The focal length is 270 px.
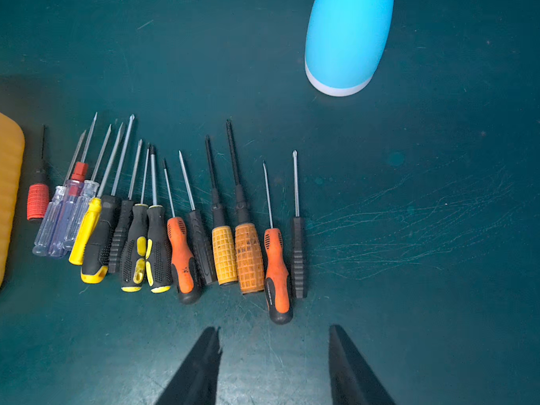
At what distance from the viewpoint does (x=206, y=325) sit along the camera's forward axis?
0.275 m

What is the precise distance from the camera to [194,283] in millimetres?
266

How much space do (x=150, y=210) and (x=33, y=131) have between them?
0.685 feet

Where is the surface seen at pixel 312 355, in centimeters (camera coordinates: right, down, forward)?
(4.1, 13.9, 26.0)

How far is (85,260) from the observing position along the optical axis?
27.6 cm

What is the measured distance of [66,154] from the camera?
0.332 metres

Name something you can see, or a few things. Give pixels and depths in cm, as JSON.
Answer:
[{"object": "orange screwdriver", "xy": [276, 276], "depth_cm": 26.0}]

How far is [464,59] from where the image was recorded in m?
0.318

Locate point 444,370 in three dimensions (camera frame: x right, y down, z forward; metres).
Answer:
(0.161, 0.145, 0.248)

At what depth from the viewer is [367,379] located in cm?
7.1

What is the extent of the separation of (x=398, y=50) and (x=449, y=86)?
0.072m

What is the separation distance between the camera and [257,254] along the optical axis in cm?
26.9

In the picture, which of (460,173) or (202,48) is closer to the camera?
(460,173)

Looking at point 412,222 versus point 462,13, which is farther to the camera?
point 462,13

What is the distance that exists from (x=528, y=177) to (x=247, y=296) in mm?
316

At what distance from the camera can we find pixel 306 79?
12.91 inches

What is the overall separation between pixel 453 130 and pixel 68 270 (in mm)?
460

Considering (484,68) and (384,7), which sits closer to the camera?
(384,7)
